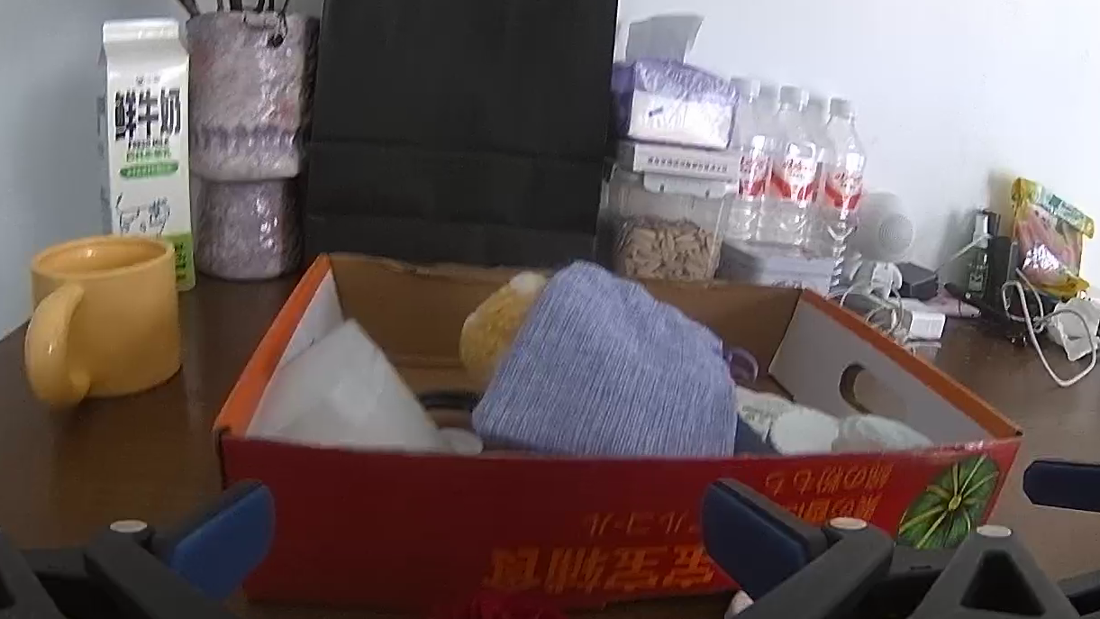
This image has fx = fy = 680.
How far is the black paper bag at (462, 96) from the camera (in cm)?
57.8
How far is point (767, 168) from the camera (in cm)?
64.2
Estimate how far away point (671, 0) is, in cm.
62.4
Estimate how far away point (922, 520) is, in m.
0.230
